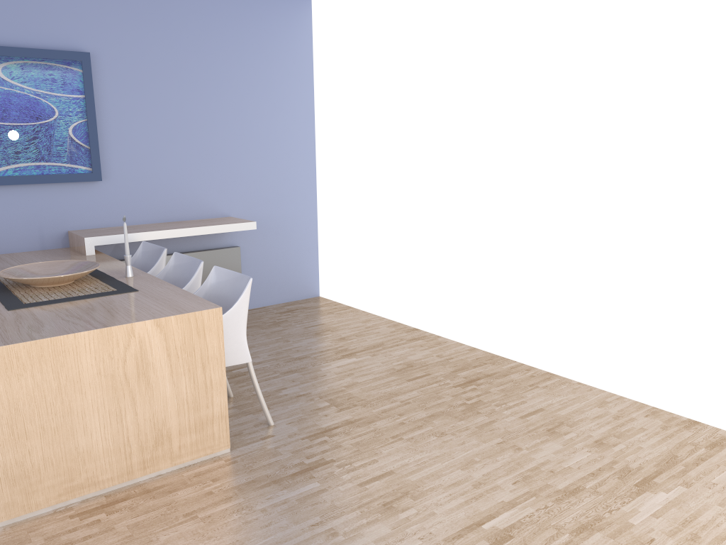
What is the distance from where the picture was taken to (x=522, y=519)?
245 centimetres

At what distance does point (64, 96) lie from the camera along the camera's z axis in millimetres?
4395

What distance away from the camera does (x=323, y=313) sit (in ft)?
17.9

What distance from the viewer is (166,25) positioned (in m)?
4.81

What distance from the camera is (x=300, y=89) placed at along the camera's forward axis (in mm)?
5598

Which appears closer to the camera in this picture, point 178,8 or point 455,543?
point 455,543

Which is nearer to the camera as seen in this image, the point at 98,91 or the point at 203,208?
the point at 98,91

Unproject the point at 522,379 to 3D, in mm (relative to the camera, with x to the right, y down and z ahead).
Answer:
(990, 661, 3892)

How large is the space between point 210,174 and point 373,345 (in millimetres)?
1997

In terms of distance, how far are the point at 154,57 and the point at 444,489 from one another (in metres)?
3.85

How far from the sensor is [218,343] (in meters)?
2.89

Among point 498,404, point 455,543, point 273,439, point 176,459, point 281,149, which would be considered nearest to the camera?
point 455,543

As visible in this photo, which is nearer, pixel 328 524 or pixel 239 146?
pixel 328 524

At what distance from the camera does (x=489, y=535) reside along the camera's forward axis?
2357 mm

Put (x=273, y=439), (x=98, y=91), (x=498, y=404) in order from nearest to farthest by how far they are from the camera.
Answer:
(x=273, y=439) < (x=498, y=404) < (x=98, y=91)

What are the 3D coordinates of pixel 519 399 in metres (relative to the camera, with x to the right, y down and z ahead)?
(0.89, 0.73, 3.58)

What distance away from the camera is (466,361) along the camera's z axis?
166 inches

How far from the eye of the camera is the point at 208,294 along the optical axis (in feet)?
11.4

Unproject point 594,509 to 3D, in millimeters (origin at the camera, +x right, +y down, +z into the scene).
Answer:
(926, 946, 2515)

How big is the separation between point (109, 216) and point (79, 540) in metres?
2.93

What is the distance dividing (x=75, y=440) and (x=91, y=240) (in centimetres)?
205

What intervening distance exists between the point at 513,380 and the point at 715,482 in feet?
4.37

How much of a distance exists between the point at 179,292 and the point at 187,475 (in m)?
0.90
